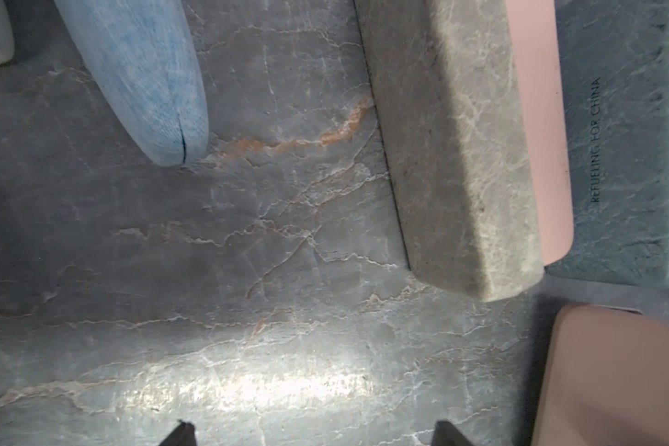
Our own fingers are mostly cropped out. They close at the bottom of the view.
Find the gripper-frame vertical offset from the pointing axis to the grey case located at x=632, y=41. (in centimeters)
11.3 up
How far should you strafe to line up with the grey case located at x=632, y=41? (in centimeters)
17.4 to the right
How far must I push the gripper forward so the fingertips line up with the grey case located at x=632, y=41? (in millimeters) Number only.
135
